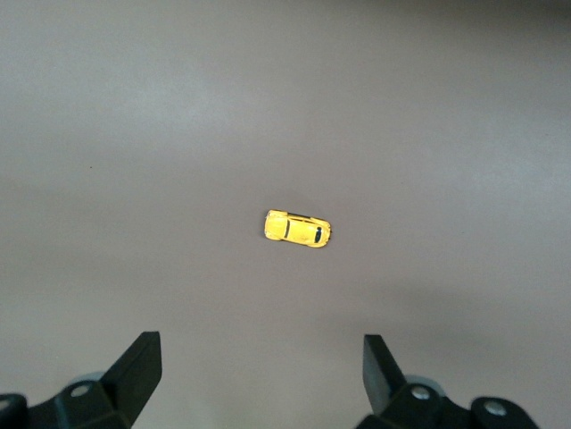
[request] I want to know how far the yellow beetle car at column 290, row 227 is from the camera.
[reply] 53.7 centimetres
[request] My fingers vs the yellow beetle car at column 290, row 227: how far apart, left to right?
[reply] Right: 1.8 centimetres
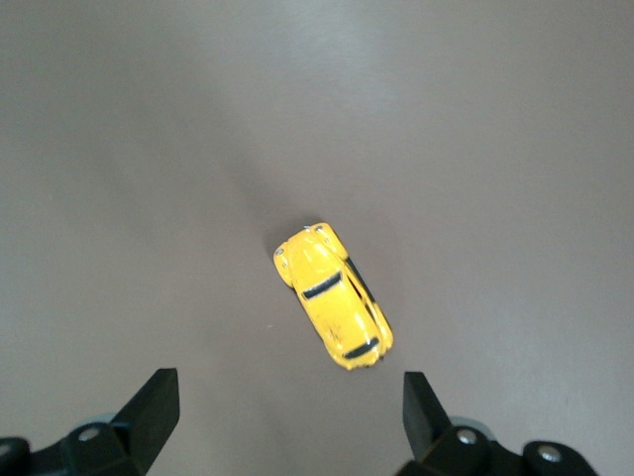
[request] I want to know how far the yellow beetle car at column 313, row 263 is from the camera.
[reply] 24.3 centimetres
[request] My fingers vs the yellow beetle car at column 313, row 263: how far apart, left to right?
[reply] Right: 0.8 centimetres
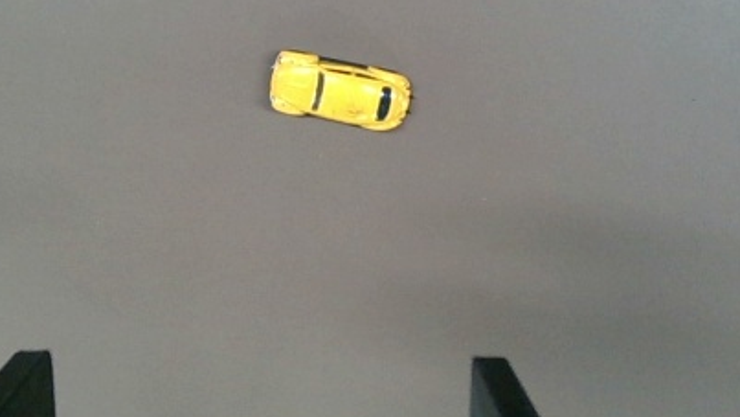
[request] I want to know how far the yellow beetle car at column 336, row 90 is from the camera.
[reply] 51.5 centimetres
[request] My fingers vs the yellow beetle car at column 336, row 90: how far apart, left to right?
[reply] Right: 3.0 centimetres
